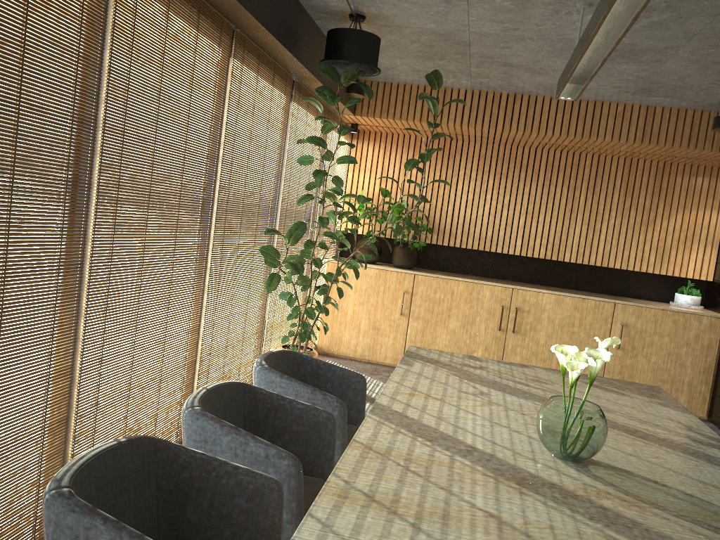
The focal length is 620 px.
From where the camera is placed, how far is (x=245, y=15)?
4116mm

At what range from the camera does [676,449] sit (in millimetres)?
3018

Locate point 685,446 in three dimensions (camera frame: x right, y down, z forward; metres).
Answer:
(1.62, 0.88, 3.10)

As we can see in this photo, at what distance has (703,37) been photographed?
462 cm

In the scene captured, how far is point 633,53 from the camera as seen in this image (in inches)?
205

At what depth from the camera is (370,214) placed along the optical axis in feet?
27.7

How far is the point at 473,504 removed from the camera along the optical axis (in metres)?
2.11

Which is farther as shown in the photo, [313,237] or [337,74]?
[313,237]

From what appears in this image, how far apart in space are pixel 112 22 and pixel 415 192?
582 centimetres

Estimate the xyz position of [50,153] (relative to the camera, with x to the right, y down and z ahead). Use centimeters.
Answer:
(-136, -51, 275)

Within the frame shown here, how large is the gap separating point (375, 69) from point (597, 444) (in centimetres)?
356

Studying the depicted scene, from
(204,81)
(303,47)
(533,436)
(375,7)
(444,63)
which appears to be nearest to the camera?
(533,436)

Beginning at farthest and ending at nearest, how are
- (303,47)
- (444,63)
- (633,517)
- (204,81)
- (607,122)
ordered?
(607,122) > (444,63) > (303,47) > (204,81) > (633,517)

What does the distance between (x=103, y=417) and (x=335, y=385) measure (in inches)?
55.6

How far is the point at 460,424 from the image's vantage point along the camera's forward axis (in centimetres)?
298

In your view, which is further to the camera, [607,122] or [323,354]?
[323,354]

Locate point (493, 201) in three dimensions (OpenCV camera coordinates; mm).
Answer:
(1786, -919, 8356)

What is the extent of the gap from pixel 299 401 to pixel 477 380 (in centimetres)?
125

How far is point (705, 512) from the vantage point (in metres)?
2.30

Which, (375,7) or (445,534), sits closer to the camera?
(445,534)

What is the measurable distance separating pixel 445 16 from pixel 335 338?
4534 millimetres

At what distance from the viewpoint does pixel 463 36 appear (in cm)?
532

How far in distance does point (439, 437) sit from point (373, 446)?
0.37m
